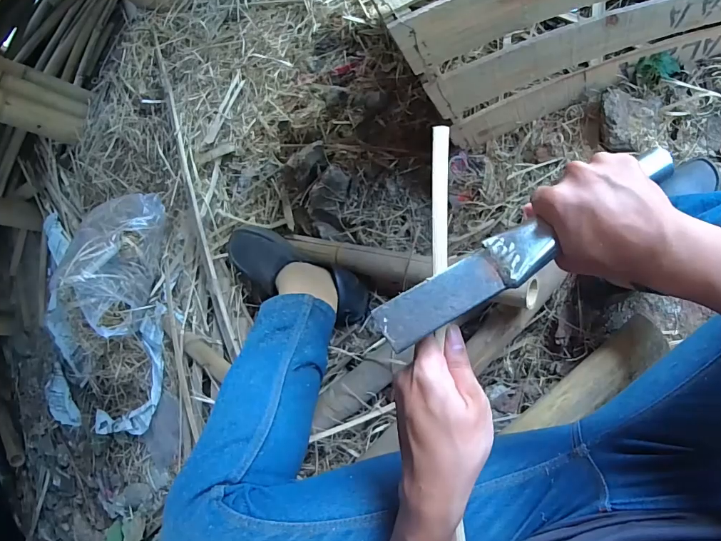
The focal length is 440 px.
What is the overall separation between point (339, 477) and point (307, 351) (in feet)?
0.67

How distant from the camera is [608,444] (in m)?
0.33

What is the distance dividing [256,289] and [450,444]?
59.9 cm

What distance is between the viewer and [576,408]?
0.49m

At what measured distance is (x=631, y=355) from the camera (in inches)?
18.38

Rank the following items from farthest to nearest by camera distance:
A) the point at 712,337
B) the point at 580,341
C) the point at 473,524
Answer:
the point at 580,341, the point at 473,524, the point at 712,337

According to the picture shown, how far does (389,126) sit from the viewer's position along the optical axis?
0.73 meters

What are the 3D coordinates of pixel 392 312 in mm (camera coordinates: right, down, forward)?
(22, 29, 305)

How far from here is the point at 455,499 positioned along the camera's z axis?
0.884 ft

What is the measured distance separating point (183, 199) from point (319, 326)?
0.50 m

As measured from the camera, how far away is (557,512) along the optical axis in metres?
0.33

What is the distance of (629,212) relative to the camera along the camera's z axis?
0.25 m

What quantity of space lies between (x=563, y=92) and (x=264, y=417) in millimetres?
604

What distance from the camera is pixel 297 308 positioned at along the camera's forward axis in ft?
1.98

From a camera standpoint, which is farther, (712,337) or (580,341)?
(580,341)

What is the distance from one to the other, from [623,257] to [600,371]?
0.962ft

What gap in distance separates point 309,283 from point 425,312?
37.5cm

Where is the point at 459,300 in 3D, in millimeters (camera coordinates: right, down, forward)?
(67, 20, 295)

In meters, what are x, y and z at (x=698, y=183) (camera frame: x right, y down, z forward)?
(0.453, -0.132, 0.463)

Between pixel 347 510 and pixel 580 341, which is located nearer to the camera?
pixel 347 510

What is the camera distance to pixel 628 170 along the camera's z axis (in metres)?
0.26

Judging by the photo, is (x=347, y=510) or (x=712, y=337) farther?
(x=347, y=510)

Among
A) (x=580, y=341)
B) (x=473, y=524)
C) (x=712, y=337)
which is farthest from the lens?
(x=580, y=341)
